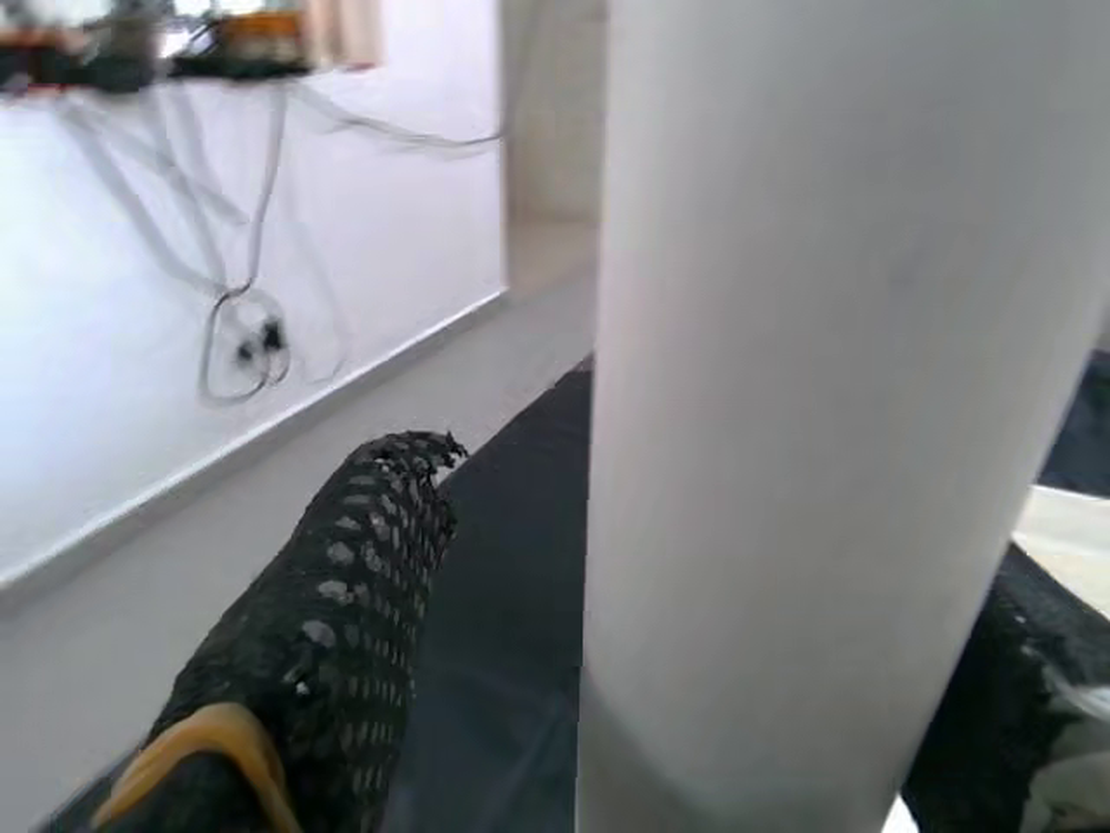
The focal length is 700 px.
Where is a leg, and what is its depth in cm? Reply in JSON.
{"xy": [816, 400], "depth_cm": 4.8}
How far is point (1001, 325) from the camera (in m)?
0.044
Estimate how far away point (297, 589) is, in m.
0.063
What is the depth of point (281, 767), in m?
0.056
